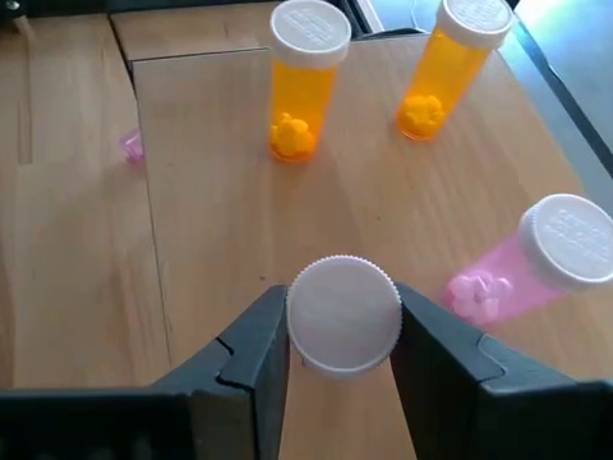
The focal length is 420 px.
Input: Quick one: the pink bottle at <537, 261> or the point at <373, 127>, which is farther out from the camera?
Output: the point at <373, 127>
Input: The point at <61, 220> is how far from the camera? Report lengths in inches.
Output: 12.3 in
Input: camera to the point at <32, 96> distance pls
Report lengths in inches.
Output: 14.1 in
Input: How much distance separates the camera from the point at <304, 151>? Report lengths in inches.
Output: 7.0 in
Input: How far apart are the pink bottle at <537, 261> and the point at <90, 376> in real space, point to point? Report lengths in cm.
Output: 27.1 cm
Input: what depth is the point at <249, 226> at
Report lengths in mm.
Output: 167 mm
